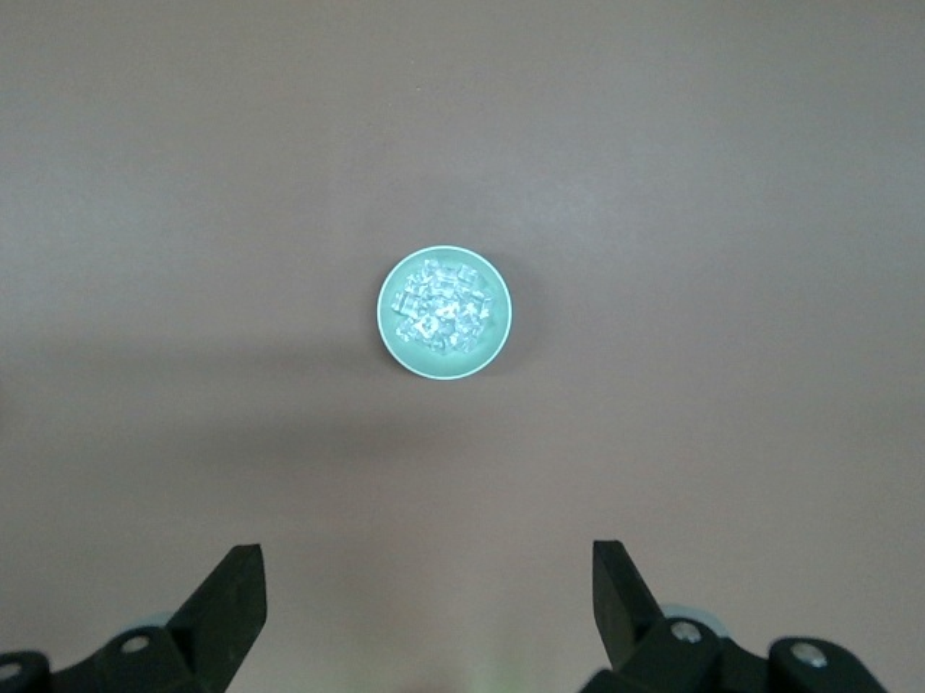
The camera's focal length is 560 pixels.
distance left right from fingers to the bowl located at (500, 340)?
5.1 cm to the right, more or less.

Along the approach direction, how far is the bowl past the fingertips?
About 41.6 cm.

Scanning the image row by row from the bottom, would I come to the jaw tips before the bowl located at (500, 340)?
Yes.

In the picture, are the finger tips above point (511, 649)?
Yes.

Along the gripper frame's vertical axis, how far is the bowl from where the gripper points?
Estimate: 2.1 cm up.

